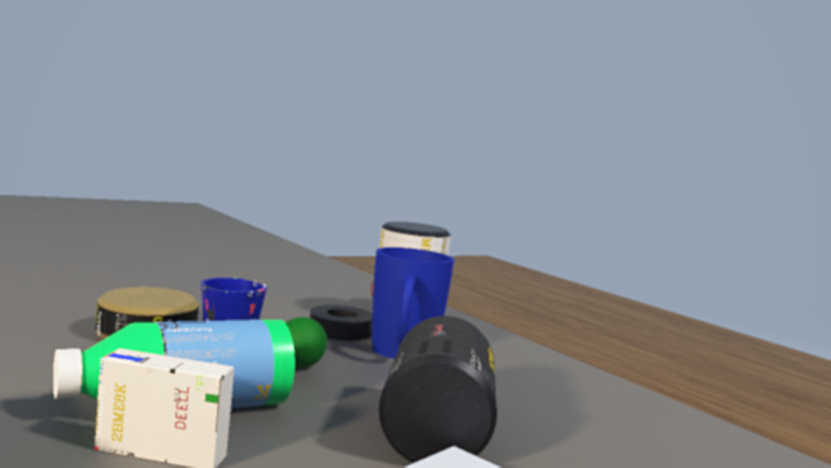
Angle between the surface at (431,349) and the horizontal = 14°
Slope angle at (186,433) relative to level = 90°
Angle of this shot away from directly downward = 82°
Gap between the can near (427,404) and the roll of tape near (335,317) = 15.6cm
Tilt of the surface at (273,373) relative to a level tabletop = 86°
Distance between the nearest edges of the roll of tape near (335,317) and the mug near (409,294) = 1.2cm
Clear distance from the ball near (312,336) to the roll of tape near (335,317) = 7.1cm
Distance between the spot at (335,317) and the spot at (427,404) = 28.1cm
